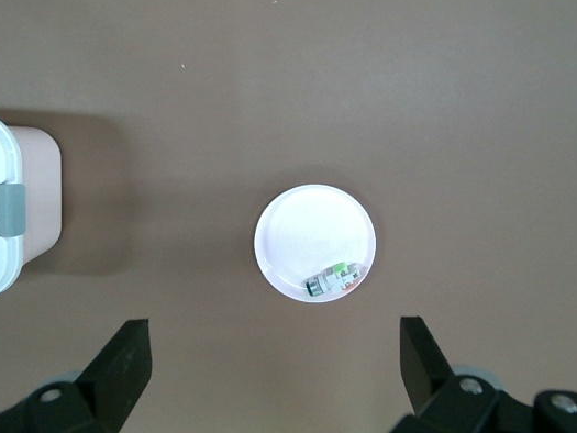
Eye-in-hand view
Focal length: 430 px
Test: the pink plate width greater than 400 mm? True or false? false
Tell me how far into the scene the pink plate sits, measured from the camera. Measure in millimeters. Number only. 659
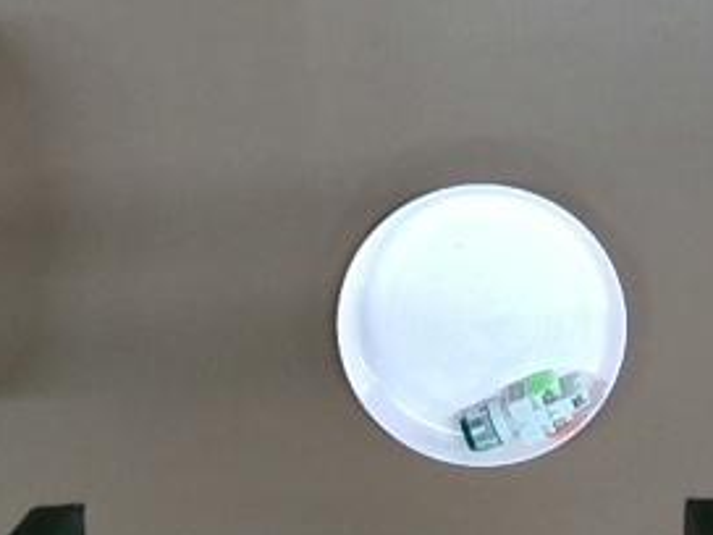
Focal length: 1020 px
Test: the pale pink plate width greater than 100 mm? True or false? true
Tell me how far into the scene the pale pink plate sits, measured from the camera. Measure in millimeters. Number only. 658
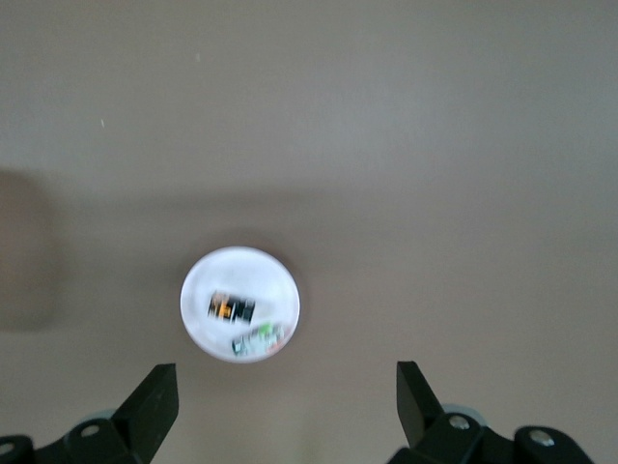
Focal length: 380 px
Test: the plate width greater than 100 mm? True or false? true
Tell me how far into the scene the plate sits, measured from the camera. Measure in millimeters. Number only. 581
